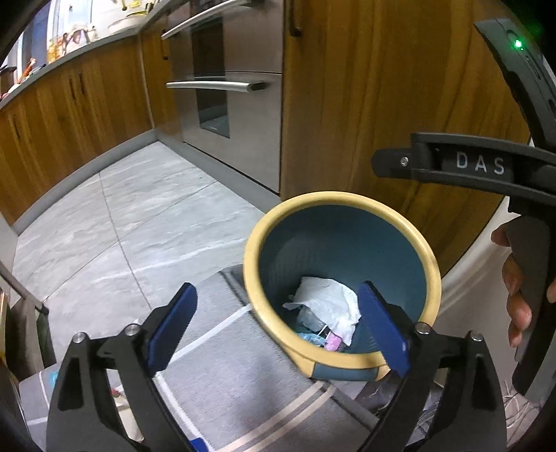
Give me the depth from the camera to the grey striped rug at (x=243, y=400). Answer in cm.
Around 15.9 cm.
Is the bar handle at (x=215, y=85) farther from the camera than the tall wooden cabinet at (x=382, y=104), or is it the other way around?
The bar handle.
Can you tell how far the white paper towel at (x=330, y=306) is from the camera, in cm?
Around 40.6 cm.
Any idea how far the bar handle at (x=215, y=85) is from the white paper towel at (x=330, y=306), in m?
Around 0.571 m.
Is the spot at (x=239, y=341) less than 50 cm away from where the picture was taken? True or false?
True.
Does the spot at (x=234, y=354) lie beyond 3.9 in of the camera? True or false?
True.
